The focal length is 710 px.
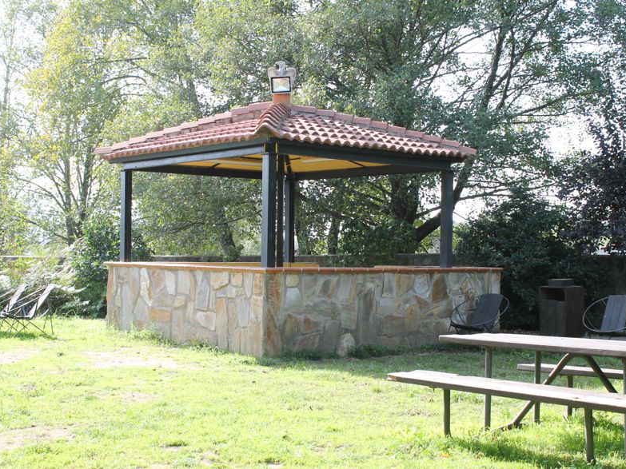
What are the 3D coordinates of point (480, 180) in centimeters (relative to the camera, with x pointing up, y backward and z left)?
(114, -1494, -352)

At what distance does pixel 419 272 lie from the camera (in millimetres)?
10141

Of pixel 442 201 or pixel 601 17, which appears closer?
pixel 442 201

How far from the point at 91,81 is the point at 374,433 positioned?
19.8m

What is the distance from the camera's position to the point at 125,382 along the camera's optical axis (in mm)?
7078

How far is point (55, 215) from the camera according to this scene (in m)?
24.9

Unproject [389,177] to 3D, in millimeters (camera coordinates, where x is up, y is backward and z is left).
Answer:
(1258, -15810, -1702)

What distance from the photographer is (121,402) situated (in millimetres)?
6184

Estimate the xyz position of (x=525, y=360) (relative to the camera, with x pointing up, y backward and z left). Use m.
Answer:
(-1.66, -9.35, -2.80)

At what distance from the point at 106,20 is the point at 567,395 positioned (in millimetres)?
20833

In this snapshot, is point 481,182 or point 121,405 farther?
point 481,182

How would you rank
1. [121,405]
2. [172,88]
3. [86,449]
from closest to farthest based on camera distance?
1. [86,449]
2. [121,405]
3. [172,88]

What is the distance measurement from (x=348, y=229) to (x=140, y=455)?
10820mm

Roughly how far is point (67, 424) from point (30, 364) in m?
2.94

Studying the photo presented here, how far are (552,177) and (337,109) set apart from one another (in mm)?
4604

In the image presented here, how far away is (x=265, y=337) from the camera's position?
8.82 meters

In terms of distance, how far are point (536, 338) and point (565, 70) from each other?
33.6 feet

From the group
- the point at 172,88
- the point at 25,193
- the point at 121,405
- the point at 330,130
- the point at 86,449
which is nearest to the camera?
the point at 86,449

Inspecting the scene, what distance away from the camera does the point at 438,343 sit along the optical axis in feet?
34.0

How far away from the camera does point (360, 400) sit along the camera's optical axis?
6377 mm

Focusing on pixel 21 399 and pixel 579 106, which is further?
pixel 579 106

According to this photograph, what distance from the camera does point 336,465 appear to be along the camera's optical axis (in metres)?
4.38

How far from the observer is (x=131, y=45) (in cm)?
2081
